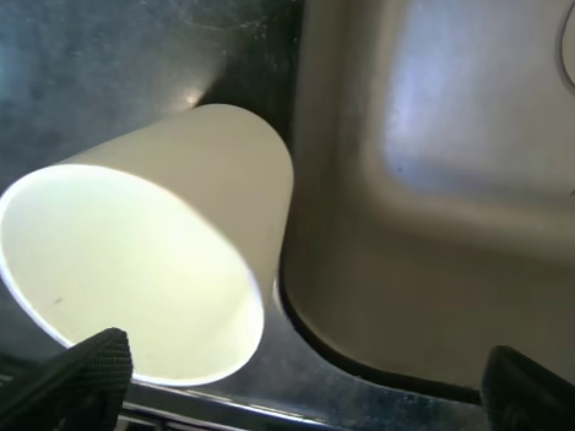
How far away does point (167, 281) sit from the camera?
13.9cm

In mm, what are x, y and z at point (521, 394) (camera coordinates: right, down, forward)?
(48, 37, 79)

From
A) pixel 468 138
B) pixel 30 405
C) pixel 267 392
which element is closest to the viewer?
pixel 30 405

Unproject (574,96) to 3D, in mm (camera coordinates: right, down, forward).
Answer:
(153, -64, 206)

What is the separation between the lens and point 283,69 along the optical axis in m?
0.153

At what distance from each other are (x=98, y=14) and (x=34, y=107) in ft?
0.190

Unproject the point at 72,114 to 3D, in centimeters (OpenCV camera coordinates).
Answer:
(-9.5, -4.5, 18.2)

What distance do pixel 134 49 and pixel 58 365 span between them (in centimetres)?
12.8

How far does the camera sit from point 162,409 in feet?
0.983

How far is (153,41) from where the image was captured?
15.7cm

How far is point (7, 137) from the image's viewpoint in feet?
0.641

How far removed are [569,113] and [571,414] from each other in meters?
0.200

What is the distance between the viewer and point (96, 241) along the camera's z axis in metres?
0.128

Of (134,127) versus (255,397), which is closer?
(134,127)

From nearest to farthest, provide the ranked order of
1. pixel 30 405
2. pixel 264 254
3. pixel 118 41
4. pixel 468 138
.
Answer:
1. pixel 30 405
2. pixel 264 254
3. pixel 118 41
4. pixel 468 138

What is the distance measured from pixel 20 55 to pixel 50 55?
1.4 centimetres

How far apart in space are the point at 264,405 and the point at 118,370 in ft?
0.673

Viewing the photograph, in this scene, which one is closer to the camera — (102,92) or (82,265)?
(82,265)

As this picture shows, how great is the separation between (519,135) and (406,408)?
6.96 inches

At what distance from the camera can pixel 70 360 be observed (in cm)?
7.8

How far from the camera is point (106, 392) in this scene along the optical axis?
87mm

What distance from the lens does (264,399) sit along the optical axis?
269 millimetres

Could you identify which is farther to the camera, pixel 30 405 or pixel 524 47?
pixel 524 47
